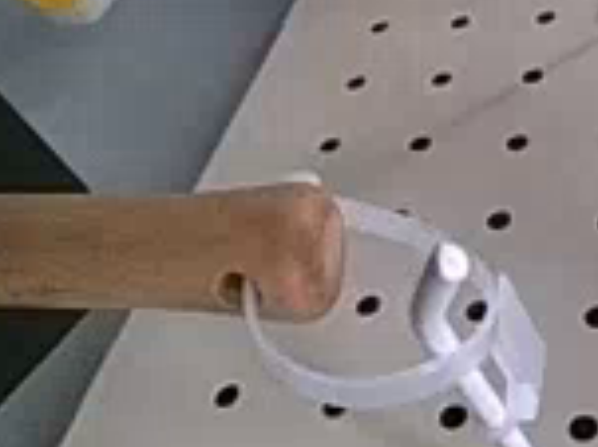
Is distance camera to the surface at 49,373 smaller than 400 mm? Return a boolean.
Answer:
true
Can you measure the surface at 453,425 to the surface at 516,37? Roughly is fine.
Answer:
136 mm
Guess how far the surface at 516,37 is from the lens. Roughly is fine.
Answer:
268 mm
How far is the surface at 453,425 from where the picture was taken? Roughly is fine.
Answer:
189 mm
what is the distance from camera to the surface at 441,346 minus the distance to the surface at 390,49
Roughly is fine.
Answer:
-191 mm
